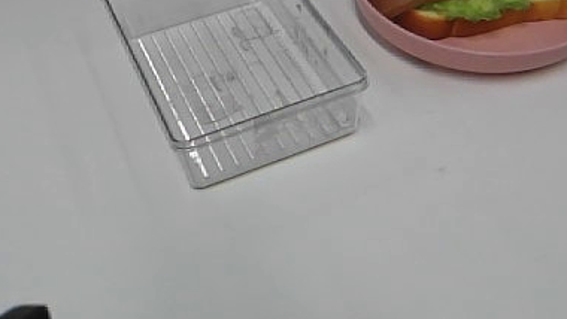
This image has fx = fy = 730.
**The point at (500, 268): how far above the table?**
0 mm

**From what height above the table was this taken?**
364 mm

